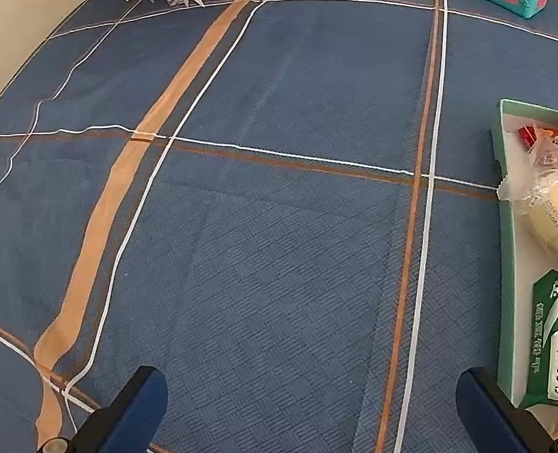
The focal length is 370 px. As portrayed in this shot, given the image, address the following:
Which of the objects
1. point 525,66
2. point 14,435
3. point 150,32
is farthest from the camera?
point 150,32

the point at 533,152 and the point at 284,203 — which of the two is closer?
the point at 533,152

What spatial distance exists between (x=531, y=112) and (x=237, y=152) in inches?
8.63

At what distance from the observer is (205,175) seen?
26.5cm

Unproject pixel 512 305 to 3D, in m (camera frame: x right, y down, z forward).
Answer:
(0.118, 0.038, 0.157)

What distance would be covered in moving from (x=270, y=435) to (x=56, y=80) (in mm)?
494

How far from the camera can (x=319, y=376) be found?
0.19m

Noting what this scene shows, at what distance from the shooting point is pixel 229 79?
0.31 metres

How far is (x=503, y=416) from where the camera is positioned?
69mm

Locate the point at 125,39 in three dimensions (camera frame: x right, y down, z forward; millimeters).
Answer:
(-202, -246, 409)

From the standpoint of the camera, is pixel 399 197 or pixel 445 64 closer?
pixel 399 197

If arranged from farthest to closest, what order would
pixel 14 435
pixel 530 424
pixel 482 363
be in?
1. pixel 14 435
2. pixel 482 363
3. pixel 530 424

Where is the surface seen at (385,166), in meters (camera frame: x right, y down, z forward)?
(0.071, -0.042, 0.240)

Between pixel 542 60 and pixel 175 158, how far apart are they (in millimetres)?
351

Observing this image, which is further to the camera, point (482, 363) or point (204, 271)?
point (204, 271)

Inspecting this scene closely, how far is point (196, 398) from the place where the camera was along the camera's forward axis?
0.19 meters

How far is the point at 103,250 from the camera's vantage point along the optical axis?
9.97 inches

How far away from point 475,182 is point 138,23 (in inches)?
18.01

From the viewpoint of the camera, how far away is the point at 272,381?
0.19m

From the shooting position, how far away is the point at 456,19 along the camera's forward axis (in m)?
0.31

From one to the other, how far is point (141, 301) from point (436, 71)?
0.953 feet

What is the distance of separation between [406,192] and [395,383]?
11.9 cm

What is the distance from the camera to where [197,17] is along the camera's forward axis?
1.281ft
